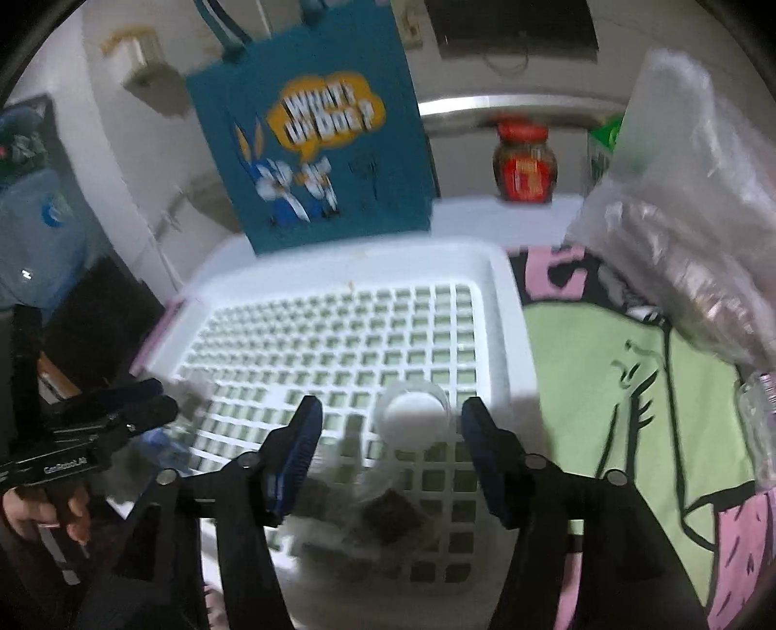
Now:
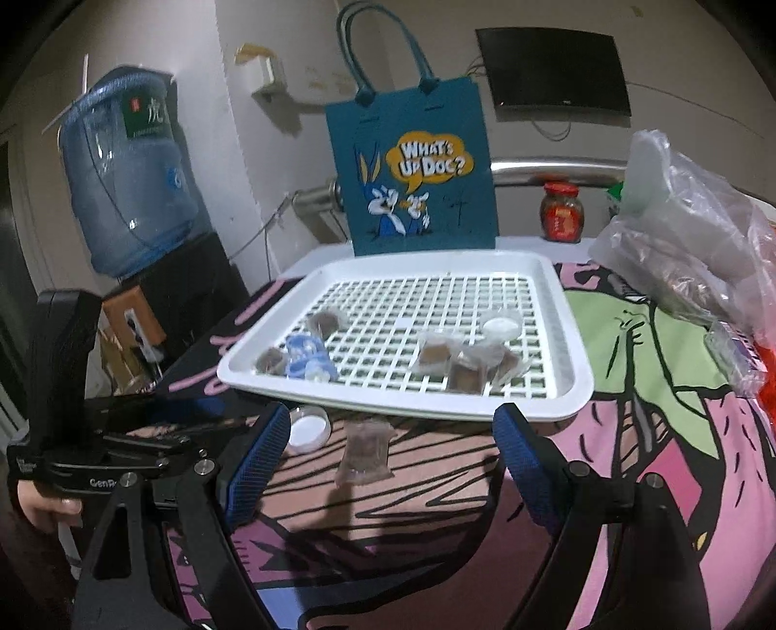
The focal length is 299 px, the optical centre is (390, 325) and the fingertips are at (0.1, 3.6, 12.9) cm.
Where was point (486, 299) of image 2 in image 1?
[400, 340]
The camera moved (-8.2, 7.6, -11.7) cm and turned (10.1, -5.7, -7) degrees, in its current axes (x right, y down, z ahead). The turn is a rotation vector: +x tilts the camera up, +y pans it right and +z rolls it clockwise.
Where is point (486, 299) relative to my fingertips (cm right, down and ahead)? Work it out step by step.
Match in image 1: (400, 340)
Lens distortion: small
Without the rotation = (400, 340) rotated by (-10.1, 5.7, 7) degrees = (425, 397)
Disparity in y = 397 − 299 = 98 px
Pixels from centre = 397 − 325 = 72 px
Depth = (focal length × move down − pixels from centre × move ahead) / disparity = (299 × 7.6 − 72 × (-11.7)) / 98 = (2272.4 − (-842.4)) / 98 = 3114.8 / 98 = 31.8 cm
Right of the camera ≈ 10.6 cm
Down from the camera ≈ -2.9 cm
Offset = (right, down, depth) − fingertips = (10.6, -2.9, 31.8) − (0.1, 3.6, 12.9) = (10.5, -6.5, 18.9) cm
Between the fingers? no
